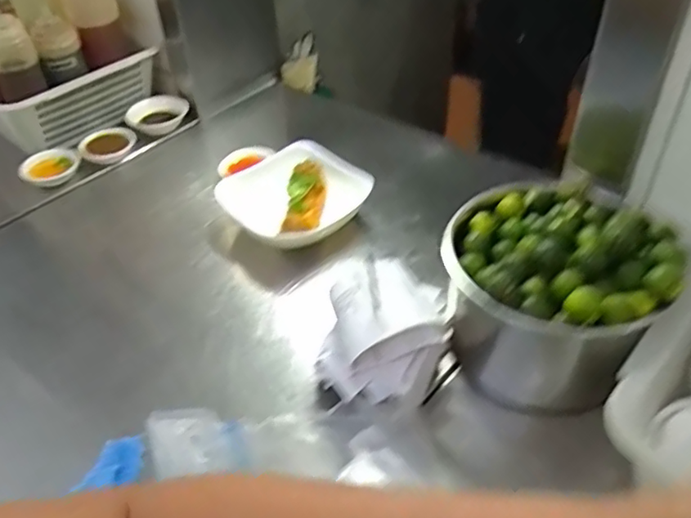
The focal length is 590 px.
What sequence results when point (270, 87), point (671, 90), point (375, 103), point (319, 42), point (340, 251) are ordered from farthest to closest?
point (375, 103)
point (319, 42)
point (270, 87)
point (340, 251)
point (671, 90)

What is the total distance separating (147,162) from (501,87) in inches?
36.25

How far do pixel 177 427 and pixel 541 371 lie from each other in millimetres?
297

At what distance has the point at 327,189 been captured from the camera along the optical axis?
0.723 m

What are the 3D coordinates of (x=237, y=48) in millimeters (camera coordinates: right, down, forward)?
(-173, -337, 941)

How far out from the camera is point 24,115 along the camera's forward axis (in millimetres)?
796

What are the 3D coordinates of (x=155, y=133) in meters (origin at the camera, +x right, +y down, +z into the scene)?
(-0.281, -0.186, 0.864)

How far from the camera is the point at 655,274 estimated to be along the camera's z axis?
432 millimetres

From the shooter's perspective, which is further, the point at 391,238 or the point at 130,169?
the point at 130,169

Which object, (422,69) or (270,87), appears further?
(422,69)

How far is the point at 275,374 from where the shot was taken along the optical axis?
54.7 centimetres

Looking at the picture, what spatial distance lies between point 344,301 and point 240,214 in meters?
0.283

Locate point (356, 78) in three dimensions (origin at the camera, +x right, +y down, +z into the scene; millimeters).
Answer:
(28, -454, 1489)

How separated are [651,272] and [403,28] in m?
1.253

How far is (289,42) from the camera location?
1.206 meters

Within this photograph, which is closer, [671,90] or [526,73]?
[671,90]

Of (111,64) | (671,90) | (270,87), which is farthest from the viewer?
(270,87)

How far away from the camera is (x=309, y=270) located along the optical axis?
0.656m

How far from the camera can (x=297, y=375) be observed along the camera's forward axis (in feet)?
1.803

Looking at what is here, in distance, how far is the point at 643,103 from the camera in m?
0.483

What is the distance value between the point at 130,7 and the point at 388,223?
48.6 centimetres

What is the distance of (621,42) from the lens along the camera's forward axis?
462mm

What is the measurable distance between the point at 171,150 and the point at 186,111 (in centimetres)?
6.4
